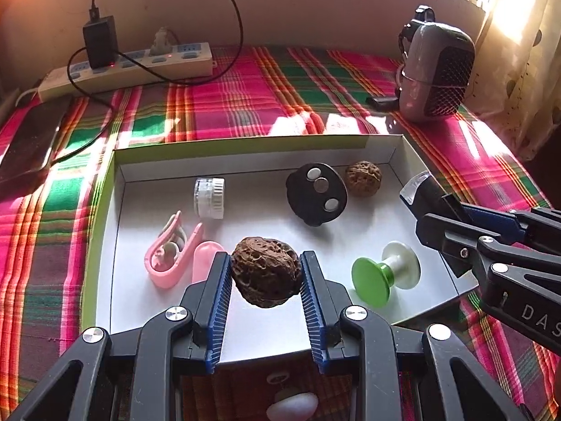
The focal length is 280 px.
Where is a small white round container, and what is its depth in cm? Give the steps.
Position in the image: (209, 188)
Edge pixels: (208, 218), (209, 178)
Apparent size = √((209 - 208)² + (218 - 178)²) = 40 px
Real size ≈ 2.6 cm
Distance = focal length · real size / apparent size = 280 · 2.6 / 40 = 18.2 cm
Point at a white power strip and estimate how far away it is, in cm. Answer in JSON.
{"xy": [189, 61], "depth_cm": 32.2}
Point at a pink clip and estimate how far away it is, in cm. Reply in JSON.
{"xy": [166, 278], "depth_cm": 14.4}
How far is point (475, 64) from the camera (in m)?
0.533
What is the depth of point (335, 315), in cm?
7.7
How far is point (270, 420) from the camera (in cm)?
10.8
